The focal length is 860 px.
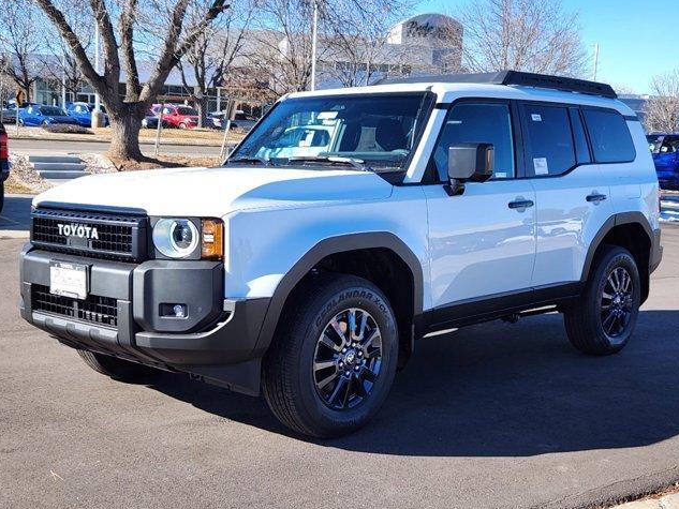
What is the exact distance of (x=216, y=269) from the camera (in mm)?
4105

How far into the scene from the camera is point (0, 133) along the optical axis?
12.8 meters

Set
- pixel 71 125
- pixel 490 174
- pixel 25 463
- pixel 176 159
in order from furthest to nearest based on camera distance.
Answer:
pixel 71 125 → pixel 176 159 → pixel 490 174 → pixel 25 463

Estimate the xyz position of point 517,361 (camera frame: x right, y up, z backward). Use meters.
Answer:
(1.36, -0.82, -6.59)

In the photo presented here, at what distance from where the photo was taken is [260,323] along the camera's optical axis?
4.19 meters

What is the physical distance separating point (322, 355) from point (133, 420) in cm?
118

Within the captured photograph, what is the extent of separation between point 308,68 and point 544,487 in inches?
1425

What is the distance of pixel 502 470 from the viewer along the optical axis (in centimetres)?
435

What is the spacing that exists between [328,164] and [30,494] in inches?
99.2

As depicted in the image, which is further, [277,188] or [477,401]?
[477,401]

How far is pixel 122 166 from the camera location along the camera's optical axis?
891 inches

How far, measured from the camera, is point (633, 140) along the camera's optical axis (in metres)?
7.09

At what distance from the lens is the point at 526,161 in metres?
5.88

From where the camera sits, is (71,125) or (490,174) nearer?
(490,174)

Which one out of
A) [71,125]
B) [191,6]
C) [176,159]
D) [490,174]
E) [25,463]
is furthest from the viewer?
[71,125]

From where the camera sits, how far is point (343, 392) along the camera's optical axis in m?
4.74

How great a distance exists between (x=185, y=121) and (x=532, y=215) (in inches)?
2110

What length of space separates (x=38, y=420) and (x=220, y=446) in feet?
3.60

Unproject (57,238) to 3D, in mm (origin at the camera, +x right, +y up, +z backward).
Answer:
(-1556, 89, -4745)

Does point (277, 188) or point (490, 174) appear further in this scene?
point (490, 174)

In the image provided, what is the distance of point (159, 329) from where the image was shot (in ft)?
13.7

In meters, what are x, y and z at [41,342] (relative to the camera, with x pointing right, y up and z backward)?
(-2.28, -0.67, -6.59)

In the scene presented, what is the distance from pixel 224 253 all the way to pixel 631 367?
3.74 meters
